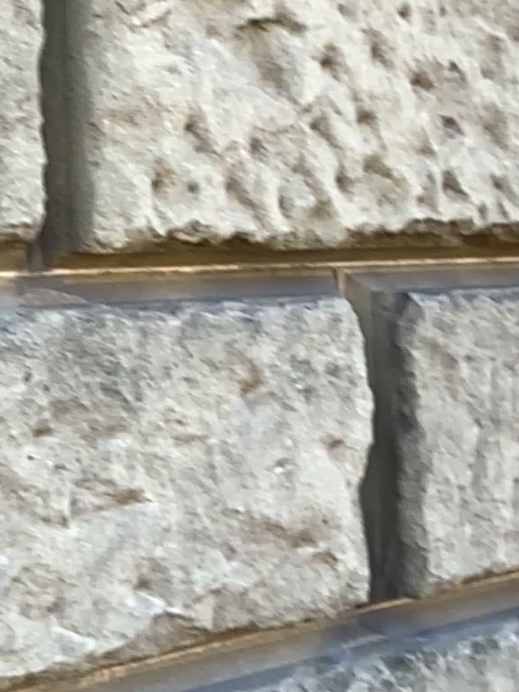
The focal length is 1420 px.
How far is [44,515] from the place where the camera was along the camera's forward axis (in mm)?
1646

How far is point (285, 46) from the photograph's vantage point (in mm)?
1882

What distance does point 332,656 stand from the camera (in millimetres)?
1989

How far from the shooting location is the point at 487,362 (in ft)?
7.16

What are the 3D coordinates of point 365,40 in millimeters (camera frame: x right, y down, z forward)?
(150, -430, 1985)

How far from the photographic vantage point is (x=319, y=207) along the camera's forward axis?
194 cm

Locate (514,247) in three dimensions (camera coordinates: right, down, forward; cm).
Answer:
(41, -16, 232)

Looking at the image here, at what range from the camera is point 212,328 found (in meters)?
1.79

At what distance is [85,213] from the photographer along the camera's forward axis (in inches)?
66.9

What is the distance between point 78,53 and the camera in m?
1.66

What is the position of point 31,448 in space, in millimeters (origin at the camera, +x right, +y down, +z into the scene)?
(-262, 118, 1624)

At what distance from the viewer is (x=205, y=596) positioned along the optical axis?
71.7 inches
